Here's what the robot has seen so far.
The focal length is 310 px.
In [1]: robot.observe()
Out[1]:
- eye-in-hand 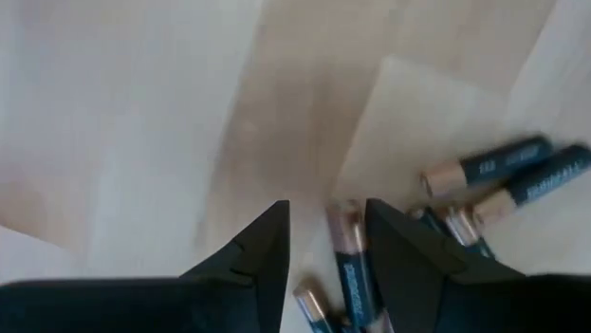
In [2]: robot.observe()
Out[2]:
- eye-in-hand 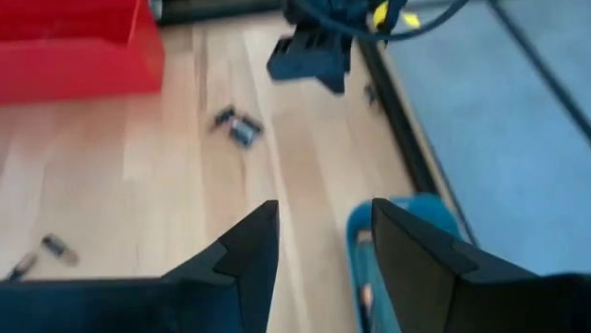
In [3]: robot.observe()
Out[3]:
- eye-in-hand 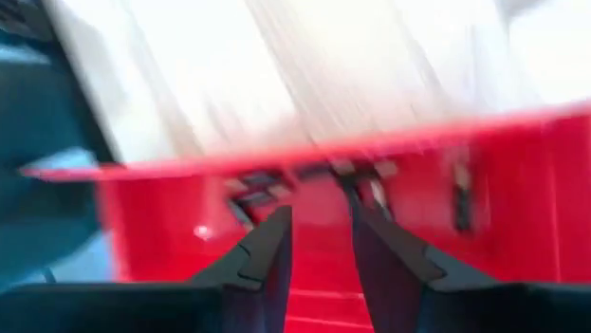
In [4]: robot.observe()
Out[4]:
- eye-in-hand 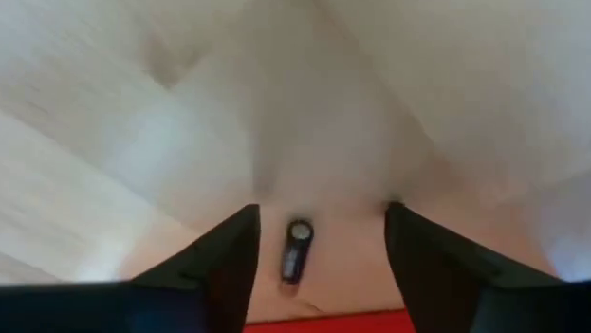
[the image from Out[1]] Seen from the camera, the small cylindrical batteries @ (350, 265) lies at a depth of 115mm.
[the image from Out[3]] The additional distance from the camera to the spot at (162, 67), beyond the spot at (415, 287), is 205mm.
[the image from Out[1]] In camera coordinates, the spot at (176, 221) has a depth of 126mm.
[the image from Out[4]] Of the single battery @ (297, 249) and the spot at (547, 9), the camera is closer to the spot at (547, 9).
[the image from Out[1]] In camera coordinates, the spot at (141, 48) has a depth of 113mm.
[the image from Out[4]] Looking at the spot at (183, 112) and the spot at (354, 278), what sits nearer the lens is the spot at (183, 112).
